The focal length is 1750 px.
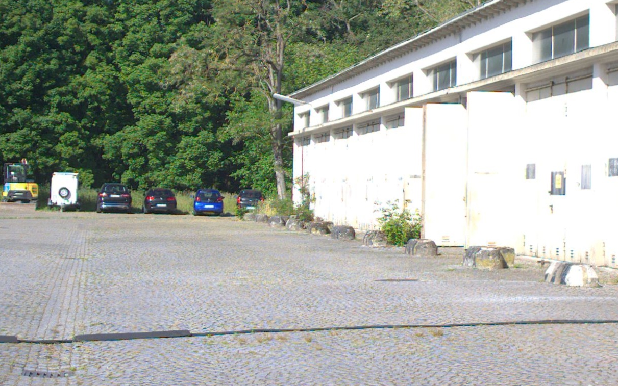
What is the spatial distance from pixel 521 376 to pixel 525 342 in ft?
10.2

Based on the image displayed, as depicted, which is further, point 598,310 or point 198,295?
point 198,295

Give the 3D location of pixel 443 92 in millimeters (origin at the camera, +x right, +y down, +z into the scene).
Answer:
(3805, -2826, 49529)

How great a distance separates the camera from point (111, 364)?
1579 centimetres

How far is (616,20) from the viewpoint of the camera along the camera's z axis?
3184 cm

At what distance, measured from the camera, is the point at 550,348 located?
16595mm

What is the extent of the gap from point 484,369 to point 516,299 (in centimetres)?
866

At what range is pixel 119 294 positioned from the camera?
82.0 feet

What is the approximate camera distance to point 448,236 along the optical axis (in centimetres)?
4344

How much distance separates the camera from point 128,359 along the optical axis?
1618 cm

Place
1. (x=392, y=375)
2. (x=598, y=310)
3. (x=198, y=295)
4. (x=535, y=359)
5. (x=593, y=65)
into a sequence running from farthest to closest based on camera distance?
(x=593, y=65) > (x=198, y=295) > (x=598, y=310) > (x=535, y=359) > (x=392, y=375)

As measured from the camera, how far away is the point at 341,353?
16409 millimetres

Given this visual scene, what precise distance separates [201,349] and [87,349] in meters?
1.18

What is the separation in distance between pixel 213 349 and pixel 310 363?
1756mm

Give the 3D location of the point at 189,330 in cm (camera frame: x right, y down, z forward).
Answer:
(-130, 148, 1902)

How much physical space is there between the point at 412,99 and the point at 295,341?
126 feet

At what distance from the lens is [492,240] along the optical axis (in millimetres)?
38174

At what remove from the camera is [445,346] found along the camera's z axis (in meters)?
16.7

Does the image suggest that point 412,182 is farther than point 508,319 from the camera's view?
Yes

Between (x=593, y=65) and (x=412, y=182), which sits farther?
(x=412, y=182)

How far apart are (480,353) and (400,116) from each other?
39734 millimetres

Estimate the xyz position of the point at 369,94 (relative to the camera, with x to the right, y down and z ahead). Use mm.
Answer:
(2156, -3497, 62110)

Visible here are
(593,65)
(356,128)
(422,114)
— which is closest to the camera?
(593,65)
